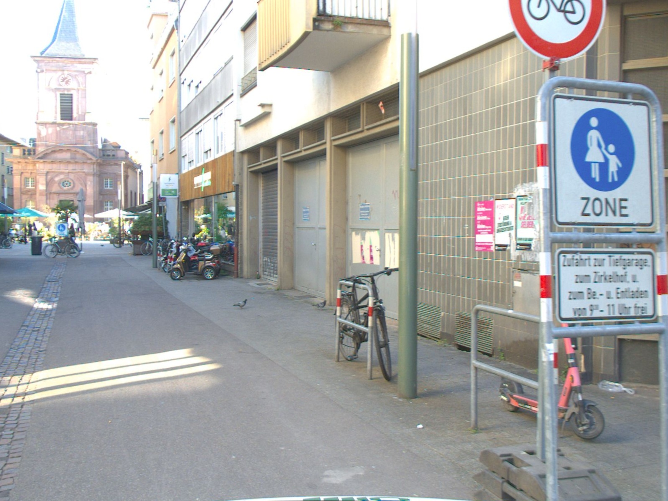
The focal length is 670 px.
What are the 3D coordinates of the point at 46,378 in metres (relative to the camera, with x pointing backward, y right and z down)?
(-7.33, -3.15, 1.33)

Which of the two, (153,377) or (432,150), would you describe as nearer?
(153,377)

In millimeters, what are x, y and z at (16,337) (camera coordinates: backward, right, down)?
(-10025, -4763, 1252)

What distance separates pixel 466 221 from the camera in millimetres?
8828

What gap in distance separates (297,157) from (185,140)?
16098 millimetres

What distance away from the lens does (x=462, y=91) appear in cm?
895

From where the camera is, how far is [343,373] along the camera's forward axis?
7360 mm

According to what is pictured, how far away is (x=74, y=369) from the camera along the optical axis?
7622 mm

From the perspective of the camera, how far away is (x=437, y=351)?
880 cm

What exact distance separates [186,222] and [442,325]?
943 inches

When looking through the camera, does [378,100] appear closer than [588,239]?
No

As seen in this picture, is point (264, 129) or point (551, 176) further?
point (264, 129)

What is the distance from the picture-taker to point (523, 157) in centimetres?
773

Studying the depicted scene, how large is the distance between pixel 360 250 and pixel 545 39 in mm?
9823

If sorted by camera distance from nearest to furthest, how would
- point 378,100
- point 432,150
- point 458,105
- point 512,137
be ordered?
point 512,137, point 458,105, point 432,150, point 378,100

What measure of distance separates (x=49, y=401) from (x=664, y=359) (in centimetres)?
591

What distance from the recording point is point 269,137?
17.5m

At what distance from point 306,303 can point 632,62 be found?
8.84 meters

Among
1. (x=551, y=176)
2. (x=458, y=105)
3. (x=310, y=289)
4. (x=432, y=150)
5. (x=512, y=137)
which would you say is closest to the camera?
(x=551, y=176)

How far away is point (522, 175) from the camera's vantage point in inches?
305

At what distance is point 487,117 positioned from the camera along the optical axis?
8.36m

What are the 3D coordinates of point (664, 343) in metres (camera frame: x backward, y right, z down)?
(-6.62, 3.21, 0.86)

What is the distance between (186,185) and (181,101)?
4.07 meters
